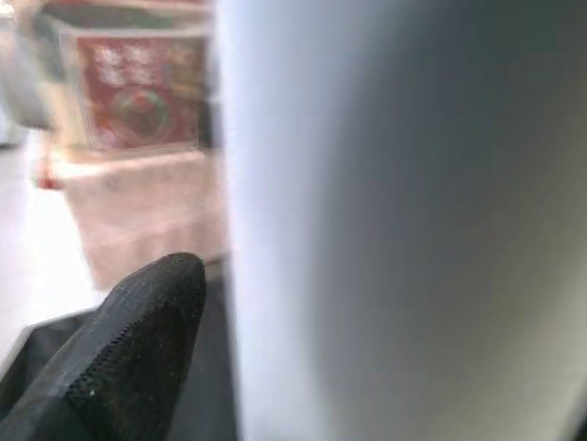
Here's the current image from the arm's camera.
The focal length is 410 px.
Q: i need the depth for point (179, 171)
In m, please. Tell me briefly.
A: From the lens, point (179, 171) is about 0.703m away.
Q: i need the depth for point (168, 353)
In m, please. Tell me briefly.
A: From the lens, point (168, 353) is about 0.076m away.
Q: i need the depth for point (180, 225)
In m, please. Tell me briefly.
A: From the lens, point (180, 225) is about 0.749m away.
Q: i need the depth for point (340, 95)
In m, please. Tell me briefly.
A: From the lens, point (340, 95) is about 0.065m away.
Q: i need the depth for point (366, 61)
In m, please. Tell me briefly.
A: From the lens, point (366, 61) is about 0.062m away.
Q: i need the depth for point (126, 215)
In m, please. Tell me briefly.
A: From the lens, point (126, 215) is about 0.693m away.
